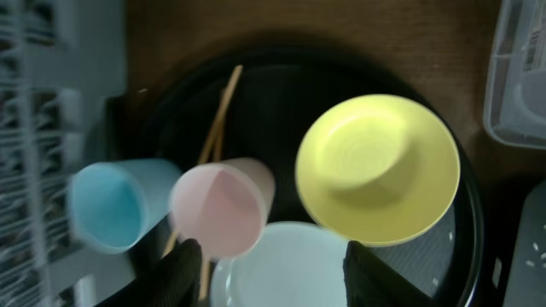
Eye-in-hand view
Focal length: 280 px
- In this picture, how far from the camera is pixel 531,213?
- 0.236 m
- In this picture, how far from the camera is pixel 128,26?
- 0.294 m
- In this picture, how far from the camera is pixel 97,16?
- 0.266 m
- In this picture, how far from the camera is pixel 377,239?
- 0.224 m
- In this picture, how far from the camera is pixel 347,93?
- 0.252 m
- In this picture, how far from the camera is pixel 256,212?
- 0.216 m
